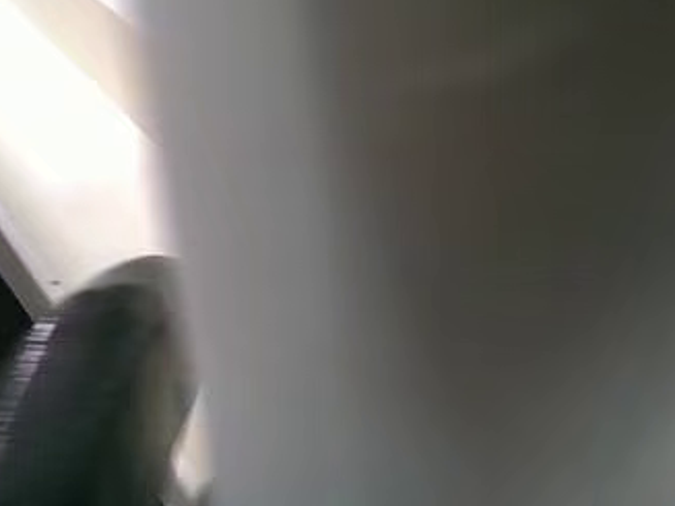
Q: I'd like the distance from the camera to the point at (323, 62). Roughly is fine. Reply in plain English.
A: The point at (323, 62) appears at a camera distance of 69 mm.
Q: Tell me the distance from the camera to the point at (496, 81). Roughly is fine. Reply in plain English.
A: The point at (496, 81) has a depth from the camera of 63 mm.
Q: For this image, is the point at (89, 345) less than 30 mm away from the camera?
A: nope
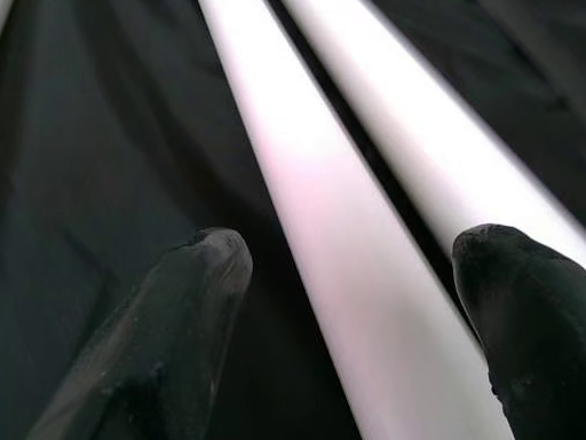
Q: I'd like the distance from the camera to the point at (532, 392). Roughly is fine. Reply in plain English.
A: The point at (532, 392) appears at a camera distance of 68 mm.
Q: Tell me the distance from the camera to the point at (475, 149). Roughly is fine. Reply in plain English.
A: The point at (475, 149) has a depth from the camera of 157 mm.
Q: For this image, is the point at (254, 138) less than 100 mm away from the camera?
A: nope
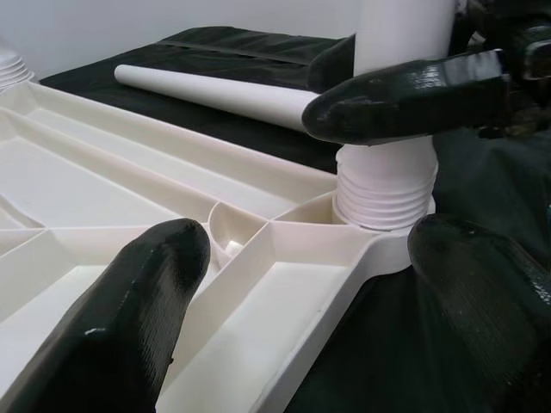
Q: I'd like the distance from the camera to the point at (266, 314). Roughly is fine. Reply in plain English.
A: The point at (266, 314) appears at a camera distance of 164 mm.
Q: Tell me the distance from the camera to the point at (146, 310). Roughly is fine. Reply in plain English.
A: The point at (146, 310) has a depth from the camera of 63 mm.
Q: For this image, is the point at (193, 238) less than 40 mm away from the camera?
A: nope
